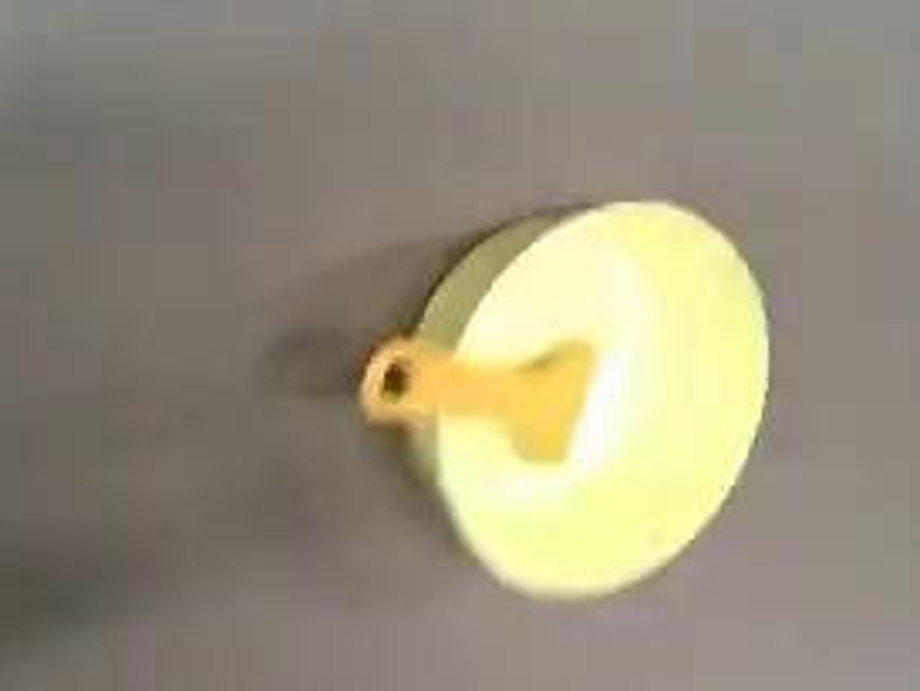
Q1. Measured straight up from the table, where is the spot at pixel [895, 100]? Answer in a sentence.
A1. It's 0.0 inches up.

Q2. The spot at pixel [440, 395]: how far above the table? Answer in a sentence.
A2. It's 1.8 inches up.

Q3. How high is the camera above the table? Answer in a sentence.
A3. It's 13.4 inches up.

